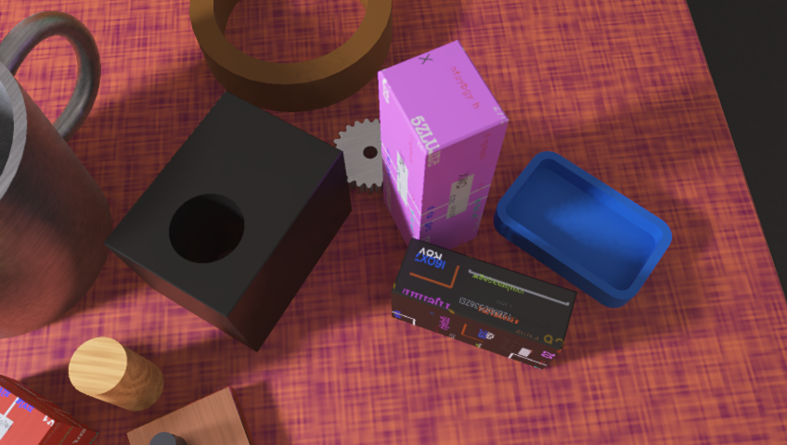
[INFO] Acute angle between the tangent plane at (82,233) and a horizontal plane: 87°
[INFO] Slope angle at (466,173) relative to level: 90°
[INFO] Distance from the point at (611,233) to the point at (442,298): 9.6 cm
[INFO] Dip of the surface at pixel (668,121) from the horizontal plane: 0°
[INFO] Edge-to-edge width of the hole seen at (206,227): 2.8 cm
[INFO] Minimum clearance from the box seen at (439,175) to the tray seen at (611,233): 1.0 cm
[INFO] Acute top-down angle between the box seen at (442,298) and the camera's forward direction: 69°
